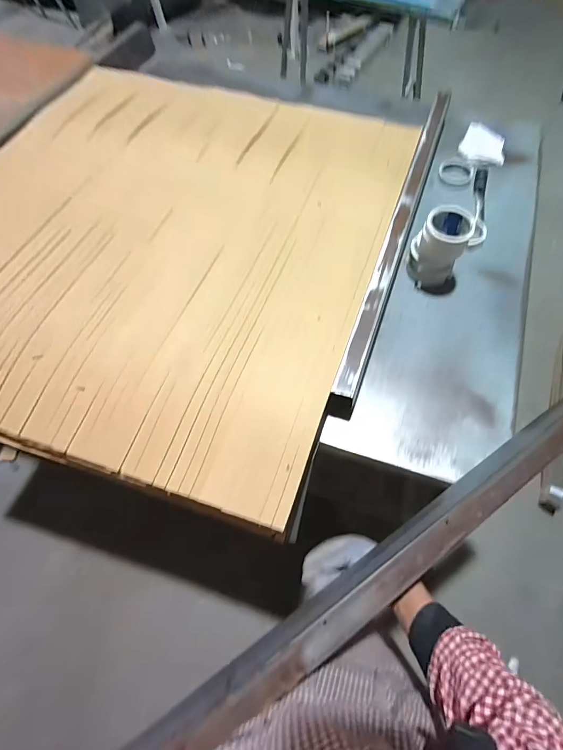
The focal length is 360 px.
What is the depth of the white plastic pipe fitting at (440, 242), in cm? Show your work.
Endpoints: (459, 207), (416, 285)
Actual span ≈ 18.6 cm
Span in pixels = √((459 − 416)² + (285 − 207)²) = 89 px
Depth = focal length × actual span / span in pixels = 360 × 18.6 / 89 = 75.2 cm
